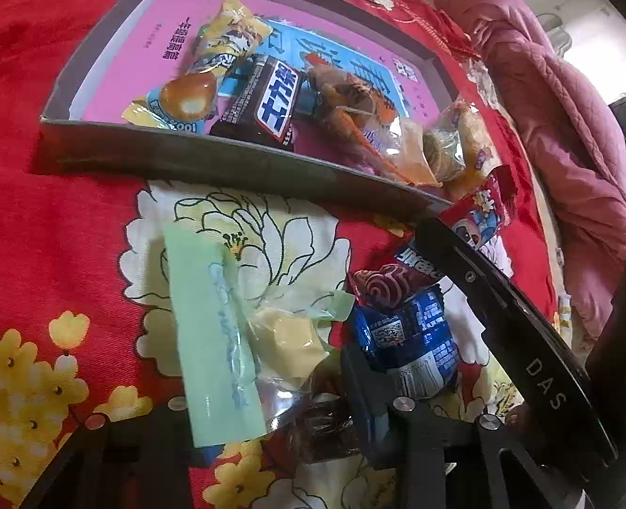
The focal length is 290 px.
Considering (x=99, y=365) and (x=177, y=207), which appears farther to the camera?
(x=177, y=207)

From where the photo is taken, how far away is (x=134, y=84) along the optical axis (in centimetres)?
11.4

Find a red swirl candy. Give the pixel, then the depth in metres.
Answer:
(384,285), 0.144 metres

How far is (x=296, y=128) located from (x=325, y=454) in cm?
16.1

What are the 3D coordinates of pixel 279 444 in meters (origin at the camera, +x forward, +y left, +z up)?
(0.101, 0.013, -0.079)

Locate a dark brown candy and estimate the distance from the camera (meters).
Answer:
[329,431], 0.096 meters

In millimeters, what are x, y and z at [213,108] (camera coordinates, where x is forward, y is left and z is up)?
(117, 45, 68)

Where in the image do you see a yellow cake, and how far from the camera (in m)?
[258,331], 0.098 m

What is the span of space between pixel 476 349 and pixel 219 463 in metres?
0.184

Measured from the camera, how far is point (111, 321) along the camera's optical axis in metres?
0.086

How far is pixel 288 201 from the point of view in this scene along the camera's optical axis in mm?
139

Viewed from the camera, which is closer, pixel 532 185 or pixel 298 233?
pixel 298 233

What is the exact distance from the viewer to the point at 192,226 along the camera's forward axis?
112mm

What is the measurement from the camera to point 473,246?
135 millimetres

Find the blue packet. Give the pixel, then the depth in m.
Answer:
(410, 342), 0.132 m

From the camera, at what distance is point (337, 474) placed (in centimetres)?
10.5

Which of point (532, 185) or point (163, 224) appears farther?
point (532, 185)

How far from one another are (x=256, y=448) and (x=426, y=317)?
108 mm

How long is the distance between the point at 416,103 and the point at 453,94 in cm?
5.9

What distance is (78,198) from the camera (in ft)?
0.291

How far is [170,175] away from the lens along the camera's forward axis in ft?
0.361
